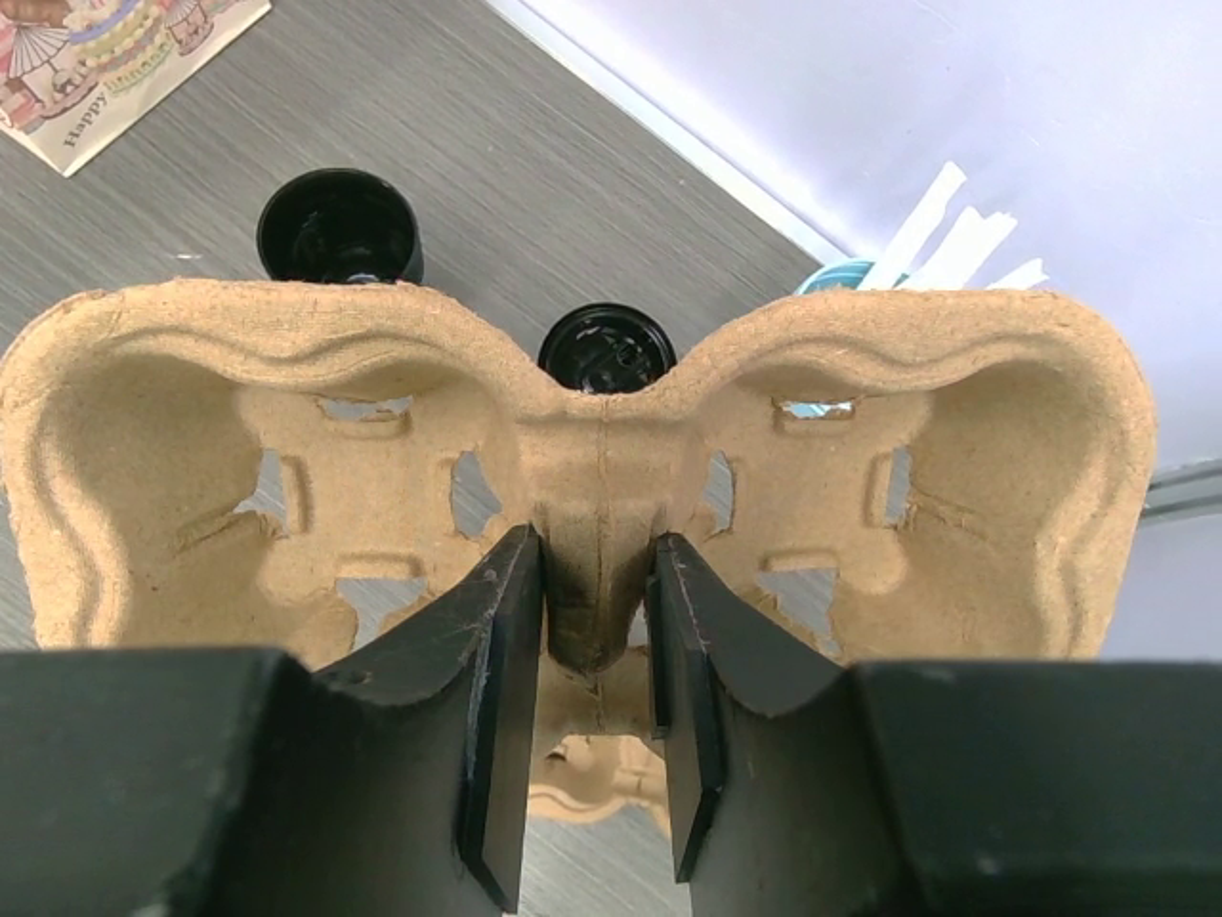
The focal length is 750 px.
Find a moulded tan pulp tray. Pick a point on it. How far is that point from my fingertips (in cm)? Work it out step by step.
Where the fingertips would meet: at (600, 548), depth ≈ 14.9 cm
Moulded tan pulp tray: at (149, 396), depth ≈ 14.1 cm
Forward = object depth − fingertip depth = 14.1 − 14.9 = -0.8 cm
Right of the fingertips ≈ -8.6 cm
Down from the fingertips ≈ -3.0 cm
Straight-line distance = √(forward² + right² + down²) = √((-0.8)² + (-8.6)² + (-3.0)²) = 9.1 cm
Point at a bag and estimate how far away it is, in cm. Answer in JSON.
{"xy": [86, 65], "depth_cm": 49.0}
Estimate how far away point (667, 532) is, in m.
0.141
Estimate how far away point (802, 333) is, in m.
0.129
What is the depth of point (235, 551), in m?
0.168
